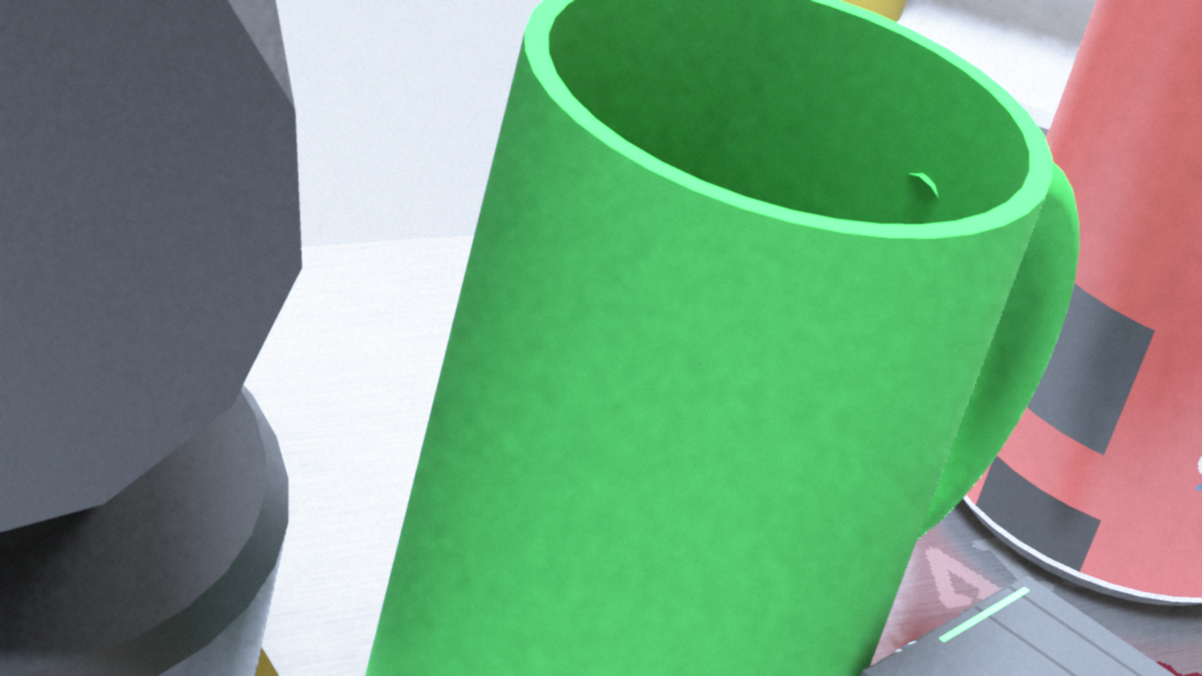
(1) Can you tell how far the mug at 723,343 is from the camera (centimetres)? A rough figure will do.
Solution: 32 centimeters
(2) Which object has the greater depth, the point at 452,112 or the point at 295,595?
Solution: The point at 452,112
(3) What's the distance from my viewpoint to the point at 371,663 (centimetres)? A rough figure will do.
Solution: 38 centimeters
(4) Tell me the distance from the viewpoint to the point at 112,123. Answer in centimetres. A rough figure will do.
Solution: 28 centimeters
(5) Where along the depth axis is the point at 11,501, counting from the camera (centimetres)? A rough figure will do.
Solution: 31 centimeters
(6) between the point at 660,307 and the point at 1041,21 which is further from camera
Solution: The point at 1041,21
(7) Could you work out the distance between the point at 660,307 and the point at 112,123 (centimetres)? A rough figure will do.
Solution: 7 centimeters
